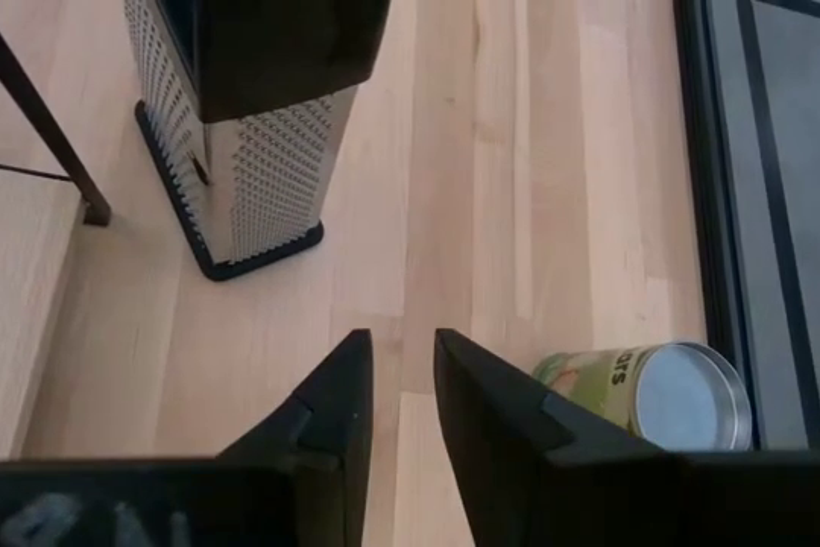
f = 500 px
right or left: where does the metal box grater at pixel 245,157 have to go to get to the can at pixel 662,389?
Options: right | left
right

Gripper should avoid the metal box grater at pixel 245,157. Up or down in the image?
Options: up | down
down

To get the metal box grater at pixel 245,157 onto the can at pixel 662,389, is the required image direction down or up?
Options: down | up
down

